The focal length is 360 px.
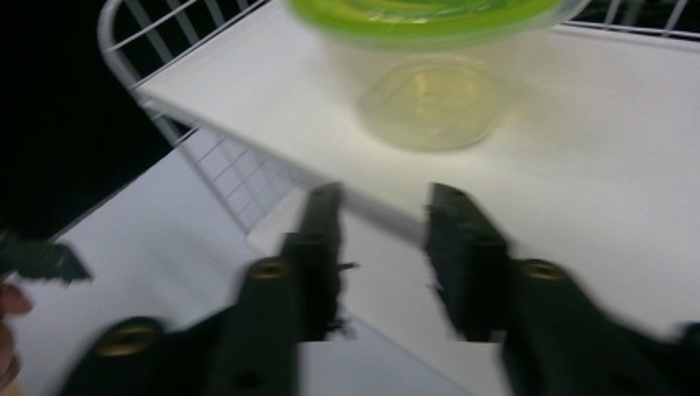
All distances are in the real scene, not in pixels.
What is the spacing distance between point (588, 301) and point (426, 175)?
9.4 cm

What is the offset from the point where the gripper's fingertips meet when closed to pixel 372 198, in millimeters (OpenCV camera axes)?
(0, -6, 33)

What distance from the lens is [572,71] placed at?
0.177m

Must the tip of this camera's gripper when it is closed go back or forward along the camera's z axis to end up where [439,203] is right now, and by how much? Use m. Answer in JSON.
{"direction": "back", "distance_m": 0.019}

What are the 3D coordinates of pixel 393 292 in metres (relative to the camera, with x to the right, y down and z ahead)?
(0.039, 0.083, 0.313)

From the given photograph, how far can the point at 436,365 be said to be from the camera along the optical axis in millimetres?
271

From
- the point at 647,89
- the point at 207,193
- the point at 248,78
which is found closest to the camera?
the point at 647,89

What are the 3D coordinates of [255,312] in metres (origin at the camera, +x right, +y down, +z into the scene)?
(-0.016, 0.020, 0.061)

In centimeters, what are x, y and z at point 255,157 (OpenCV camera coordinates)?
(-12.4, -5.3, 47.4)

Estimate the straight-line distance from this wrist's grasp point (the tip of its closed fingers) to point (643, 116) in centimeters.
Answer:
13.0

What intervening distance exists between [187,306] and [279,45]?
0.268 meters

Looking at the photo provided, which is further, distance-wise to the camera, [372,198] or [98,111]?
[98,111]

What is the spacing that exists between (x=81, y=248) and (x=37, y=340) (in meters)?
0.110

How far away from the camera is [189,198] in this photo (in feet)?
1.484

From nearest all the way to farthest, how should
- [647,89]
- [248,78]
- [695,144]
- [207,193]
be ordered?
1. [695,144]
2. [647,89]
3. [248,78]
4. [207,193]

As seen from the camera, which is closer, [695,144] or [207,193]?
[695,144]

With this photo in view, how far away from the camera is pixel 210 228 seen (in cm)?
41.6

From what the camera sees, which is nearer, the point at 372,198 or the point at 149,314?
the point at 372,198

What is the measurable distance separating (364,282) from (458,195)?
243 mm

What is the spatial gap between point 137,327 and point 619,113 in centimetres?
19.0

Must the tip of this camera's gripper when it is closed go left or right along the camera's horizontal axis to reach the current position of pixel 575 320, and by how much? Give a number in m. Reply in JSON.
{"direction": "right", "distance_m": 0.027}

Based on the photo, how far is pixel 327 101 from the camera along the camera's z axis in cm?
19.3

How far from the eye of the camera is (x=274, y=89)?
208 mm

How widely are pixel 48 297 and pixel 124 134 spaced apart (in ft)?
0.954

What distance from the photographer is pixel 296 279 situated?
0.069m

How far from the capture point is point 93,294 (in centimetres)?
39.0

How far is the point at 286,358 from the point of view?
0.051 meters
